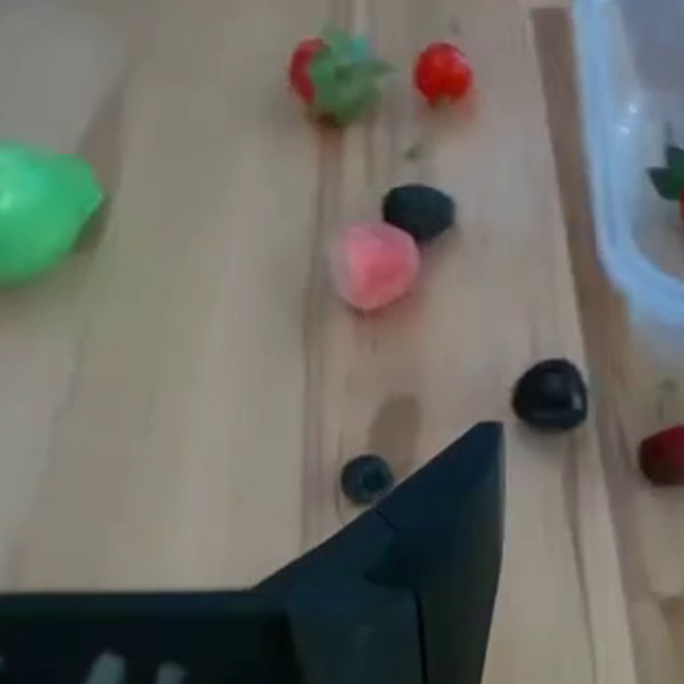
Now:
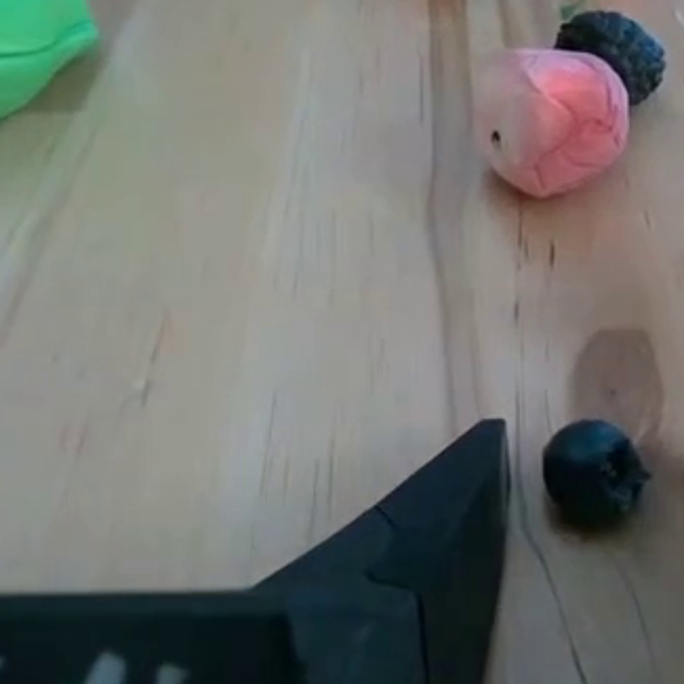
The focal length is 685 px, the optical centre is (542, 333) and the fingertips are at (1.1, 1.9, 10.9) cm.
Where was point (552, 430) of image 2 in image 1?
[348, 460]
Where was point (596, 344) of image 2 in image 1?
[389, 403]
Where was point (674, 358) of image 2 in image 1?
[430, 411]
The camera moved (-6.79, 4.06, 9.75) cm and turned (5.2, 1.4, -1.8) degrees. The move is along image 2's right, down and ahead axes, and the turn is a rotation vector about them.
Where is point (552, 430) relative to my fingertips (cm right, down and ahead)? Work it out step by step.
In image 1: (348, 460)
Lens distortion: small
Without the rotation = (348, 460) rotated by (-5.2, -1.4, 1.8) degrees = (320, 520)
Shift in x = 320 - 552 = -232 px
Pixels from centre = 320 - 542 = -222 px
Depth = (focal length × move right - pixels from centre × move ahead) / shift = (685 × (-6.79) - (-222) × 9.75) / (-232) = (-4651.15 - (-2164.5)) / (-232) = -2486.65 / (-232) = 10.7 cm
Right of the camera = (x - centre x) × depth / focal length = (552 - 542) × 10.7 / 685 = 0.2 cm
Down from the camera = (y - centre y) × depth / focal length = (430 - 333) × 10.7 / 685 = 1.5 cm
Offset = (right, down, depth) - fingertips = (0.2, 1.5, 10.7) - (1.1, 1.9, 10.9) = (-0.9, -0.4, -0.2) cm
Between the fingers? yes
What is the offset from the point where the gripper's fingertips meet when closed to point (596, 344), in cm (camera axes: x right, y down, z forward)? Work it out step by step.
In image 1: (389, 403)
Lens distortion: small
Without the rotation = (389, 403) rotated by (-5.2, -1.4, 1.8) degrees = (366, 462)
Shift in x = 366 - 596 = -230 px
Pixels from centre = 366 - 542 = -176 px
Depth = (focal length × move right - pixels from centre × move ahead) / shift = (685 × (-6.79) - (-176) × 9.75) / (-230) = (-4651.15 - (-1716)) / (-230) = -2935.15 / (-230) = 12.8 cm
Right of the camera = (x - centre x) × depth / focal length = (596 - 542) × 12.8 / 685 = 1.0 cm
Down from the camera = (y - centre y) × depth / focal length = (344 - 333) × 12.8 / 685 = 0.2 cm
Offset = (right, down, depth) - fingertips = (1.0, 0.2, 12.8) - (1.1, 1.9, 10.9) = (-0.1, -1.7, 1.9) cm
Between the fingers? no
